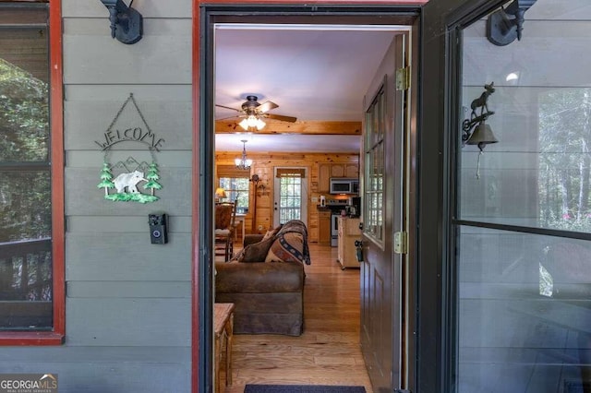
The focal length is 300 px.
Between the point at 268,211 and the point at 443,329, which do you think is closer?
the point at 443,329

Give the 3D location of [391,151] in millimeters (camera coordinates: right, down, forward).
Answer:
(479, -222, 1509)

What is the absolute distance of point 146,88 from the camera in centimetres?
121

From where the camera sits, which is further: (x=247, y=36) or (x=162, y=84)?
(x=247, y=36)

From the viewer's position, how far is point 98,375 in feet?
4.06

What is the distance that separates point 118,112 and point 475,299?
1557 millimetres

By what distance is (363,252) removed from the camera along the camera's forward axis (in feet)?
7.38

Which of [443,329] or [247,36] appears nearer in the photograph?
[443,329]

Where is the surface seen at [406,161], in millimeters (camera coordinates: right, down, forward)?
(499, -155, 1364)

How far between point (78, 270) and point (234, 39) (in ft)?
5.44

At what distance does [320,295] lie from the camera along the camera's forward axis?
3.98m

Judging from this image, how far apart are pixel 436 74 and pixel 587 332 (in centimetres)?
108

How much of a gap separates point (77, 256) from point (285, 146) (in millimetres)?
6174

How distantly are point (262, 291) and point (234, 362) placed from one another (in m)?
0.66

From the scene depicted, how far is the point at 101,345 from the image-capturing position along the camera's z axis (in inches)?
48.4

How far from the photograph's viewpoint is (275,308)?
2.90 m

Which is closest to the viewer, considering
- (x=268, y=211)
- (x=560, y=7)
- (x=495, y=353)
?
(x=560, y=7)

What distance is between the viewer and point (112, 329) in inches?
48.3

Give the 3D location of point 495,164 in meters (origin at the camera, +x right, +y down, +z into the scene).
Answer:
(0.73, -0.12, 1.11)

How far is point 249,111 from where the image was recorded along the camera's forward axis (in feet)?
11.2

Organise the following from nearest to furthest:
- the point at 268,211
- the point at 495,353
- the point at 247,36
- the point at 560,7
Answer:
the point at 560,7 < the point at 495,353 < the point at 247,36 < the point at 268,211

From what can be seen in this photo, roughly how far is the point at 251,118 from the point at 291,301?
81.7 inches

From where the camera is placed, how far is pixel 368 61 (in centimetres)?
236
